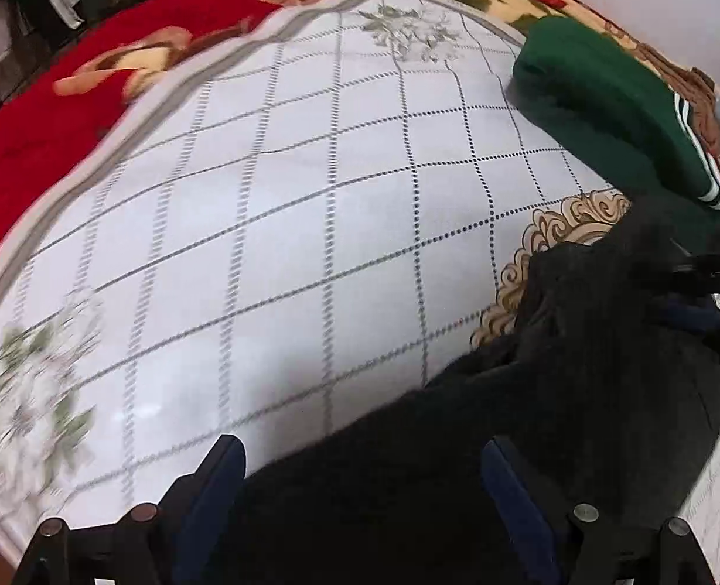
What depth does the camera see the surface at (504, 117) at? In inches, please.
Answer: around 10.7 inches
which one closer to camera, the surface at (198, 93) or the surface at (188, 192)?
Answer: the surface at (188, 192)
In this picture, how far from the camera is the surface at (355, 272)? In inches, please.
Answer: around 7.6 inches
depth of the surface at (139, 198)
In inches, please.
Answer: around 7.4 inches
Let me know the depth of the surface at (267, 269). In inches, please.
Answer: around 7.3 inches
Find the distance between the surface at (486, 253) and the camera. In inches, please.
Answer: around 8.4 inches
